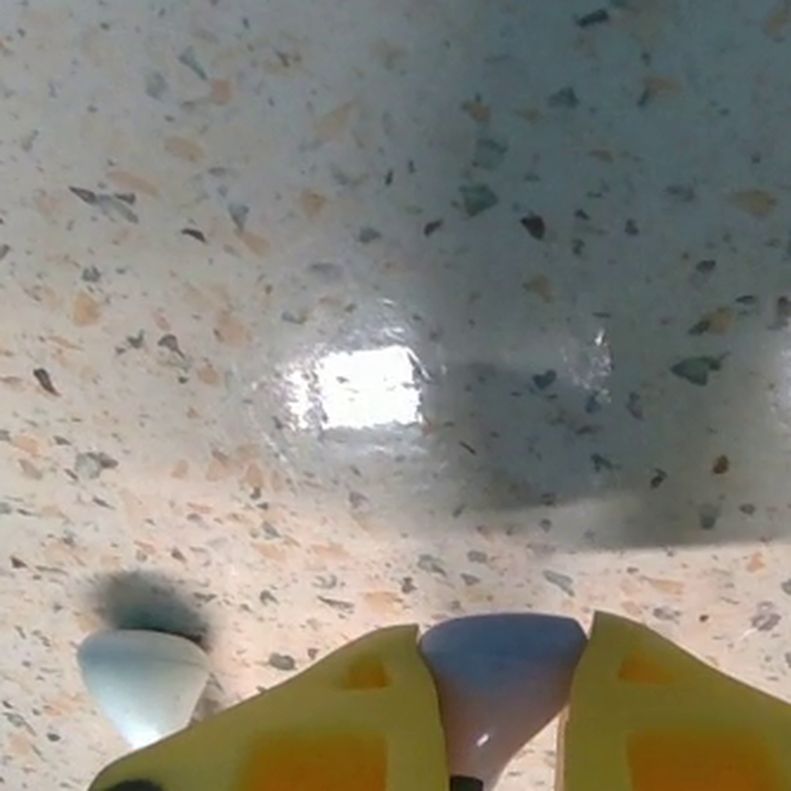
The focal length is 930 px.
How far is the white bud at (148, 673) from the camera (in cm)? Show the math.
True size ~ 1.4 cm
Endpoints: (97, 705), (198, 644)
Size in the image = sqrt((198 - 97)**2 + (705 - 644)**2) = 118 px
Distance = focal length * true size / size in the image = 930 * 1.4 / 118 = 11.0 cm
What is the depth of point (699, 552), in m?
0.101
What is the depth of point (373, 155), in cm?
8.4
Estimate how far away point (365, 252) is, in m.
0.089
